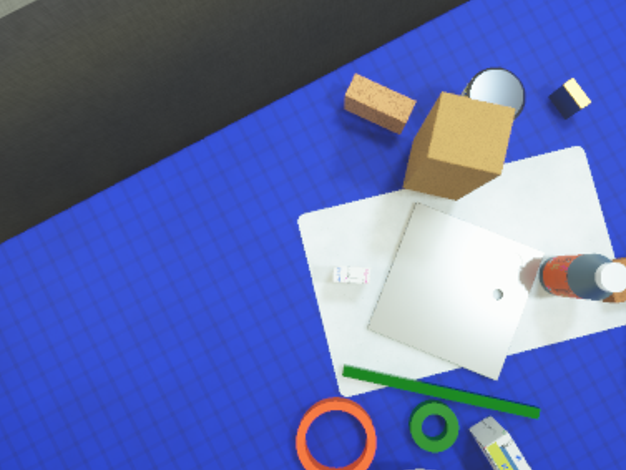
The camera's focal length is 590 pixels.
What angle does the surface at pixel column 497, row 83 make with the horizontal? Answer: Roughly 0 degrees
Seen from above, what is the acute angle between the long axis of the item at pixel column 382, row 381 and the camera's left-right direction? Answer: Roughly 13 degrees
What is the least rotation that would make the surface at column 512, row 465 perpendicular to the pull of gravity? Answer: Roughly 0 degrees
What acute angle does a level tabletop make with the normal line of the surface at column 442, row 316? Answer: Roughly 90 degrees
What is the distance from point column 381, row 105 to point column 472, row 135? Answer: Roughly 18cm
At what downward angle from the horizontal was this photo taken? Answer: Roughly 86 degrees
